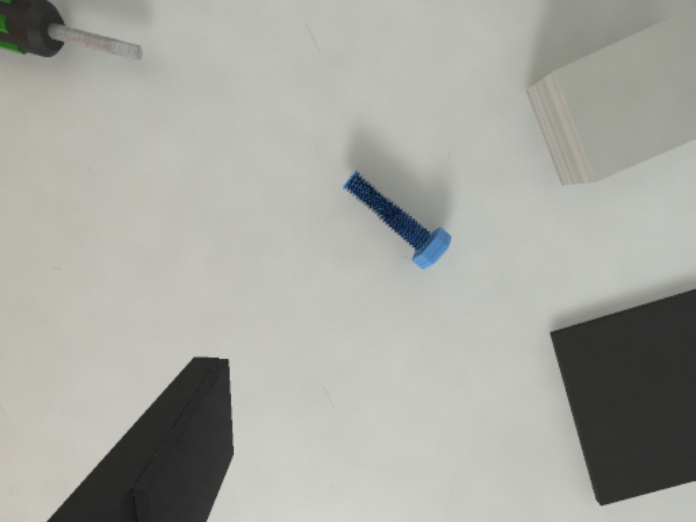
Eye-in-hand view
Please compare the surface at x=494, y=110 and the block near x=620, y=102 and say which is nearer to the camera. The block near x=620, y=102.
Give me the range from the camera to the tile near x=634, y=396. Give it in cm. Approximately 18.7 cm.
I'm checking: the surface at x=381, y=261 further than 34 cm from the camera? No.
